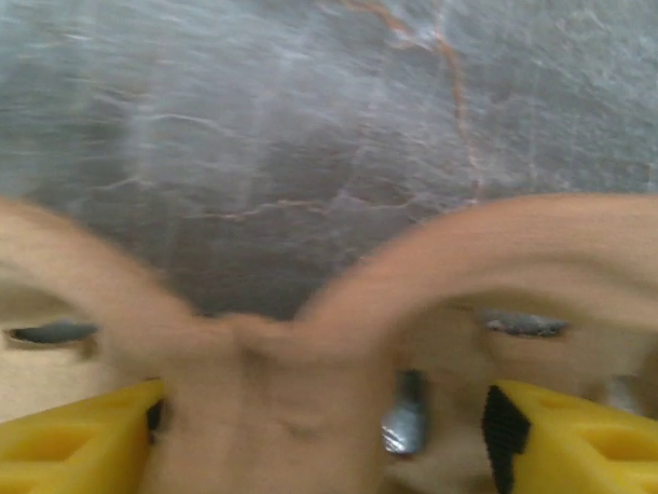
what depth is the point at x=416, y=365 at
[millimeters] 92
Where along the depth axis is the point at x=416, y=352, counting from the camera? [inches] 3.6
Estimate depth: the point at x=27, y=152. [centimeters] 9.0
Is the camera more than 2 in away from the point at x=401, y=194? yes
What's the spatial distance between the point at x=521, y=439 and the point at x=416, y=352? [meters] 0.025
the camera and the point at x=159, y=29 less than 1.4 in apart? no
